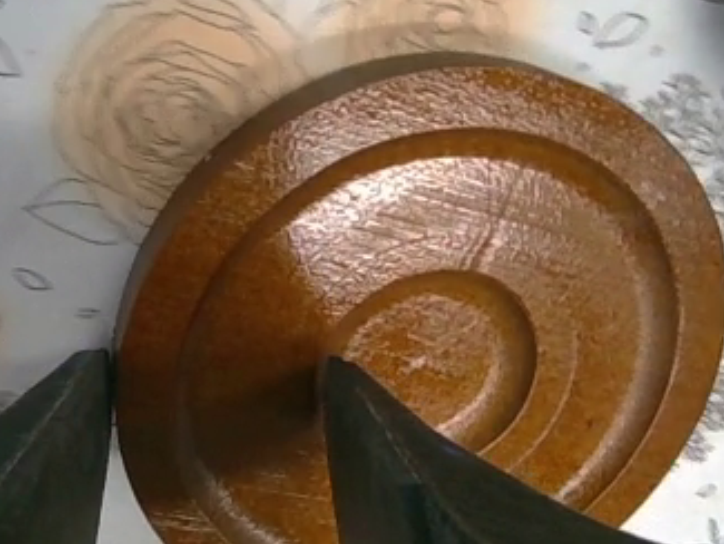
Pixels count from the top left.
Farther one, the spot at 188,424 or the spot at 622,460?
the spot at 622,460
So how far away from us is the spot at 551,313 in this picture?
approximately 15.8 cm
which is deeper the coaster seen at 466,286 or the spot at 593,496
the spot at 593,496
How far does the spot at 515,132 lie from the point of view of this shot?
approximately 14.3 cm
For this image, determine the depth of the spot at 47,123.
approximately 12.8 cm
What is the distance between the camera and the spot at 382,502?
approximately 9.5 cm
